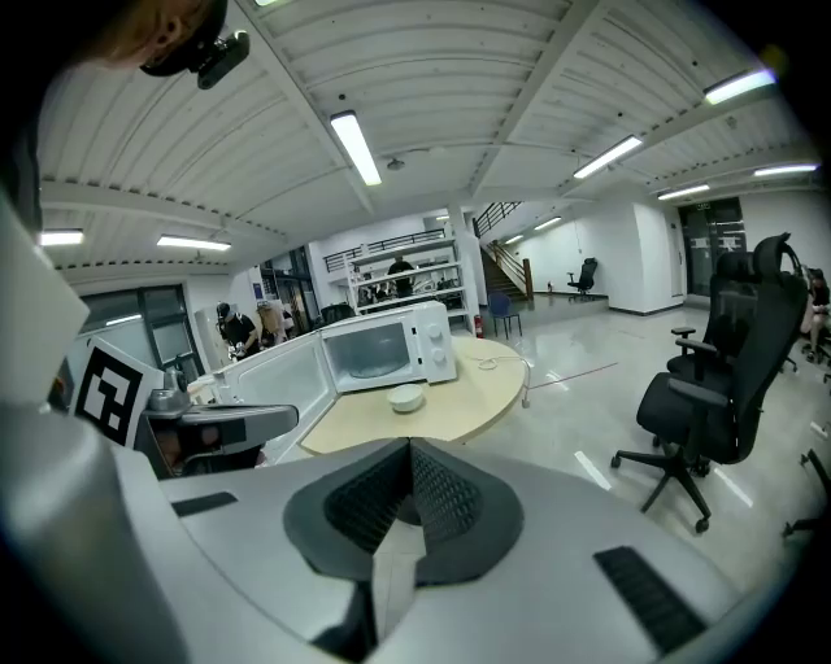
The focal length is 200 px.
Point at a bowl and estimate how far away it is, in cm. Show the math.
Location: (407, 398)
Opposite edges: (387, 398), (423, 398)
Size in pixels = 423 - 387 = 36 px
Physical size ~ 10.0 cm
Distance = focal length * physical size / size in pixels = 200 * 10.0 / 36 = 55.6 cm
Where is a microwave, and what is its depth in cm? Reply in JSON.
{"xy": [390, 348], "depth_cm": 75.6}
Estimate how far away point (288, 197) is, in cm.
226.5
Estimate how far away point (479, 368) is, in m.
0.701
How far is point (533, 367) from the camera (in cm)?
210.6
